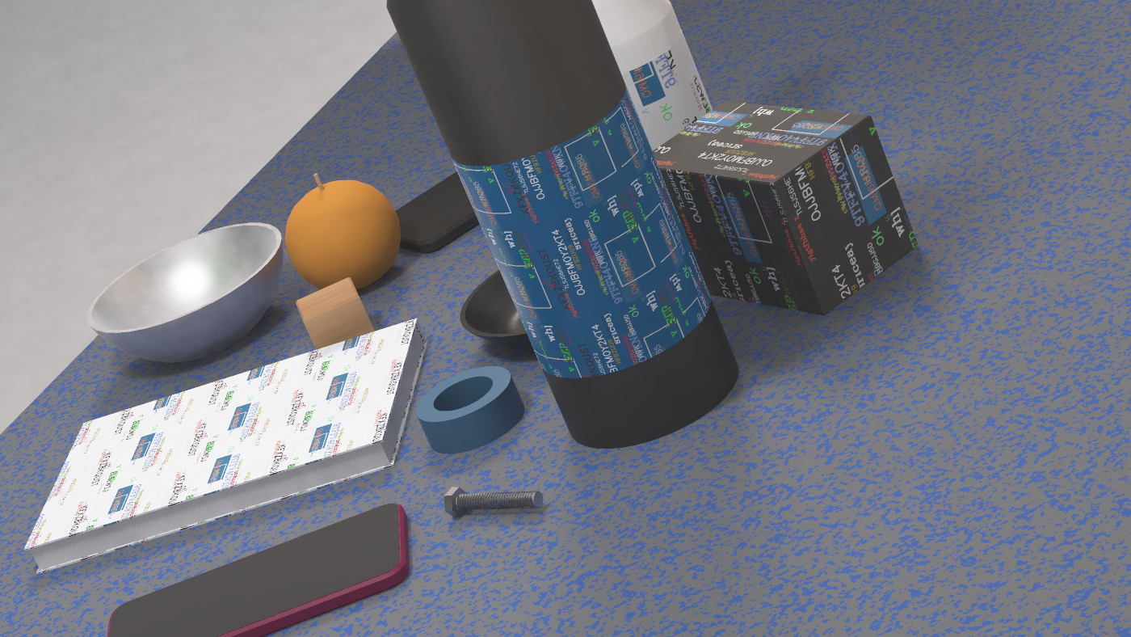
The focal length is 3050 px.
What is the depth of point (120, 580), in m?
1.525
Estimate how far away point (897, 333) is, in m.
1.443
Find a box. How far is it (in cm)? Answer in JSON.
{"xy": [786, 204], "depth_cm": 146.6}
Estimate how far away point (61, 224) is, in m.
4.378
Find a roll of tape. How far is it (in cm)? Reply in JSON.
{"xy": [470, 410], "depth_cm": 150.0}
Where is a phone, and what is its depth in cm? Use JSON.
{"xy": [278, 583], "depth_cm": 143.6}
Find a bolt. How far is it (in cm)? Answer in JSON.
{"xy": [493, 500], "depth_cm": 142.9}
